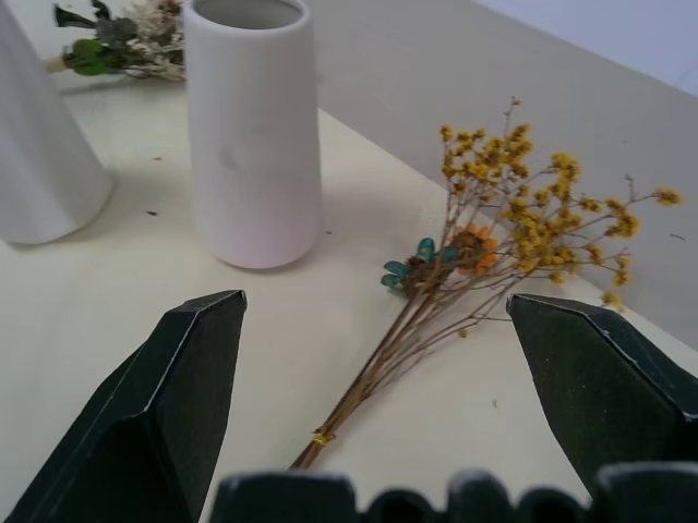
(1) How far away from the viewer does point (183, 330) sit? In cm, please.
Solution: around 7.2 centimetres
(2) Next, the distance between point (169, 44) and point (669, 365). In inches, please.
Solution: around 15.8 inches
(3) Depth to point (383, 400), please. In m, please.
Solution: around 0.228 metres
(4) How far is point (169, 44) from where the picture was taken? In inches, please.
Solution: around 14.0 inches
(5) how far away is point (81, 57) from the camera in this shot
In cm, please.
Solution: around 35.3 centimetres
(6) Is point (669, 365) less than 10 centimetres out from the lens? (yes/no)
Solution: yes
